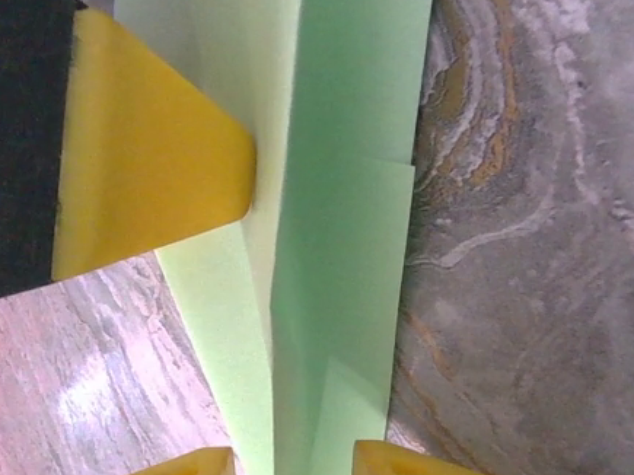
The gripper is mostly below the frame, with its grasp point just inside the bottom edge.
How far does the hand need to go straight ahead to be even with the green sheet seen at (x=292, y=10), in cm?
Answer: Approximately 3.8 centimeters.
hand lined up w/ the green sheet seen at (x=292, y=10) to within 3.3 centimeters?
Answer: No.
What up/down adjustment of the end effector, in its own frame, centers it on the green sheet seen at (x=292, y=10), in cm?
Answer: 6.8 centimeters up.
